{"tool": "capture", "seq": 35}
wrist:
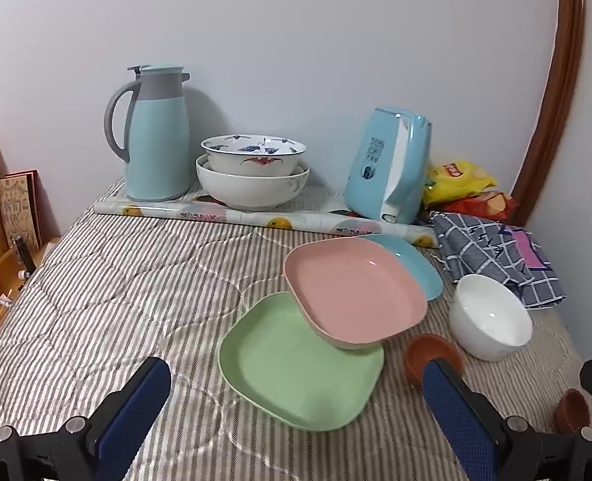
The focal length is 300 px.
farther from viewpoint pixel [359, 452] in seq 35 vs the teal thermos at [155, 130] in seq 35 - the teal thermos at [155, 130] in seq 35
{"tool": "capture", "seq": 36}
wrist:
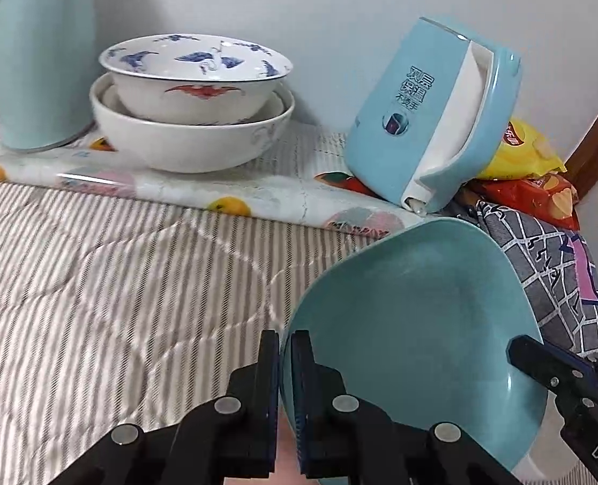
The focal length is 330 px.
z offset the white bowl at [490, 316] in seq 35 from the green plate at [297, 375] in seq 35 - 73 millimetres
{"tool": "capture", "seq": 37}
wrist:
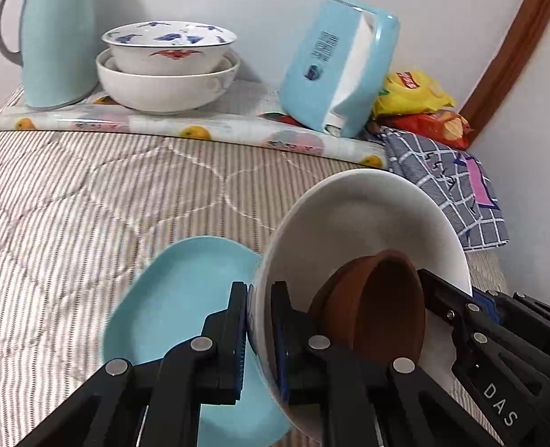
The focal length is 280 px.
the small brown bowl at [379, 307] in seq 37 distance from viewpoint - 134 millimetres
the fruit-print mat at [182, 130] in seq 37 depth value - 303 millimetres
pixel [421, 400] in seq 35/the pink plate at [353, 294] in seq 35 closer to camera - pixel [421, 400] in seq 35
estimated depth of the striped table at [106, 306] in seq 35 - 304 millimetres
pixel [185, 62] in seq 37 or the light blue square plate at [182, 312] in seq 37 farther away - pixel [185, 62] in seq 37
